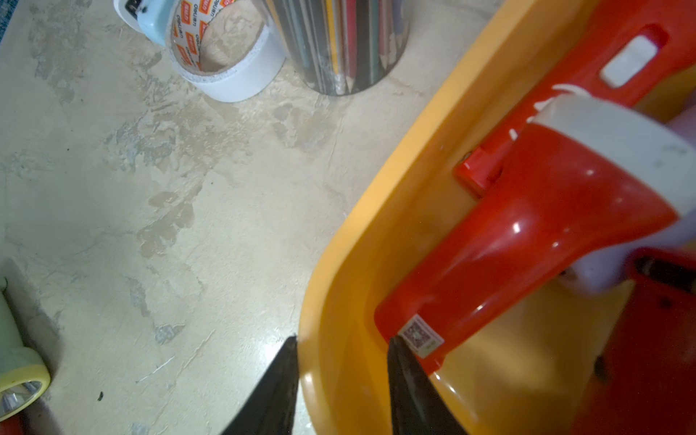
Is point (497, 156) nearer than 15cm to the camera or not?
=> Yes.
Is the red flashlight at (527, 226) nearer than 20cm to the camera or not?
=> Yes.
Is point (563, 228) nearer than 14cm to the camera or not?
=> Yes.
Is point (220, 185) nearer than 39cm to the camera or not?
=> Yes.
Is point (576, 148) nearer than 20cm to the camera or not?
=> Yes.
Is point (163, 237) nearer than 11cm to the camera or not?
=> No.
Who's closer to the camera, point (105, 379) or point (565, 186)? Answer in a sentence.
=> In this photo, of point (105, 379) and point (565, 186), the one closer to the camera is point (565, 186).
